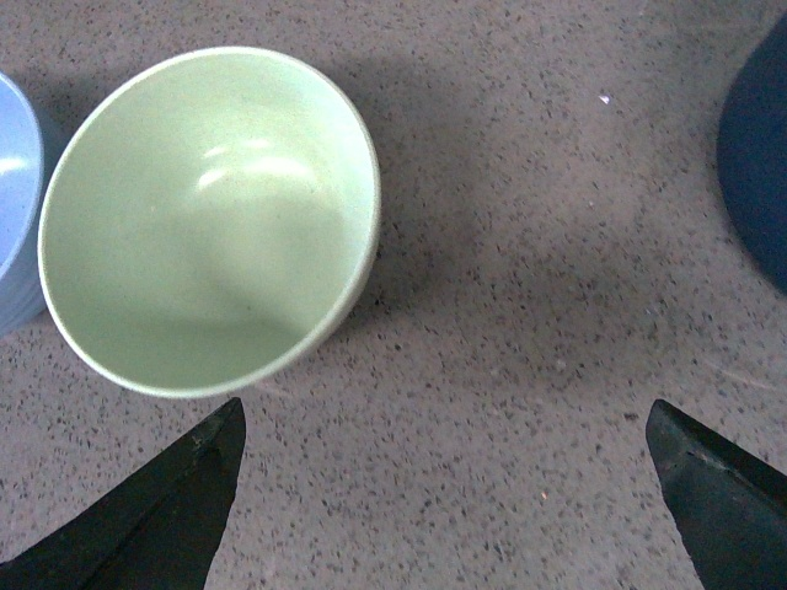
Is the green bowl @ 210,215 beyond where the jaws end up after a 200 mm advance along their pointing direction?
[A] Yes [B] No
B
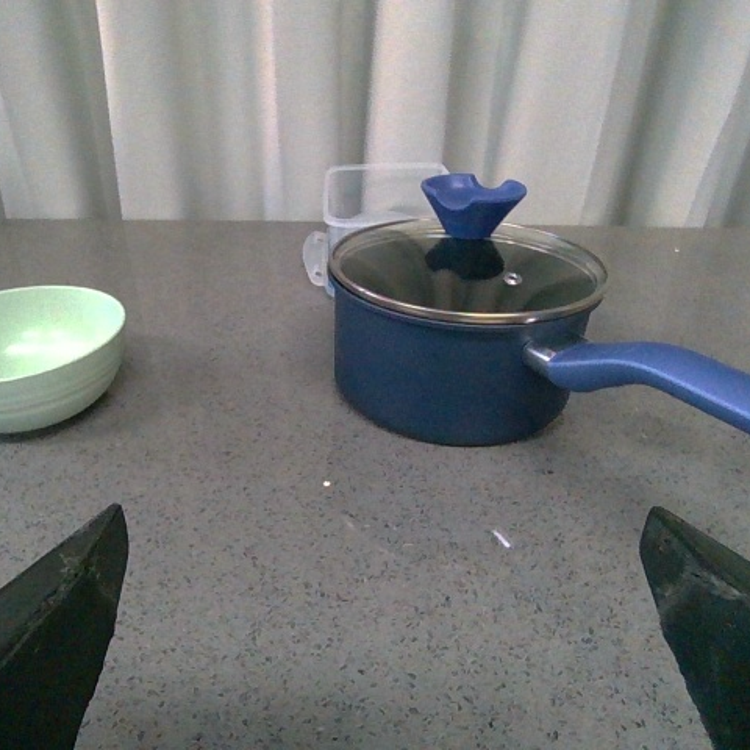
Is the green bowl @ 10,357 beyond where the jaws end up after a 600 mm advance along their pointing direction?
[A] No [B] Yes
A
